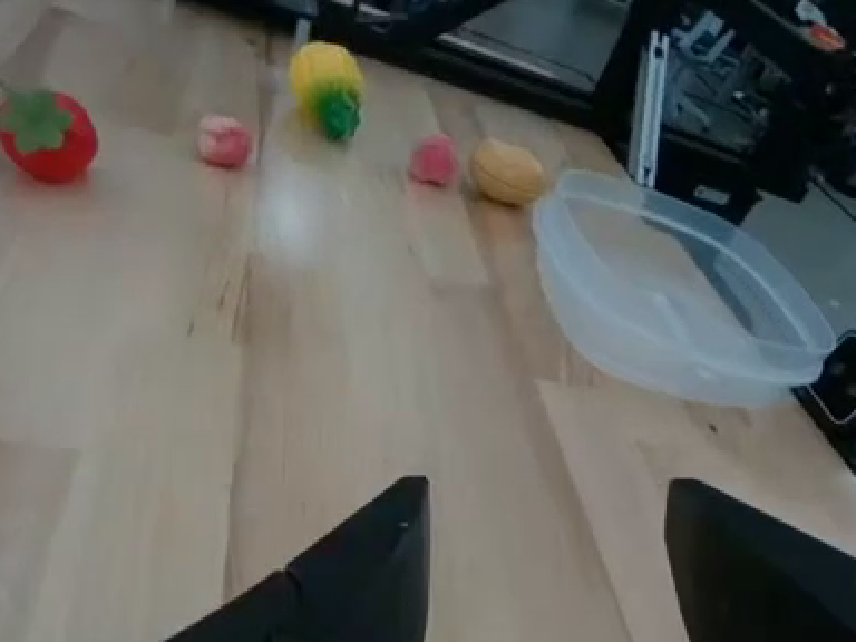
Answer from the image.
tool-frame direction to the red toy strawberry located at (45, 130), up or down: up
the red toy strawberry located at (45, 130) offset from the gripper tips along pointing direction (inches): 9
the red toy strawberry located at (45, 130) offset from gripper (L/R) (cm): left 20
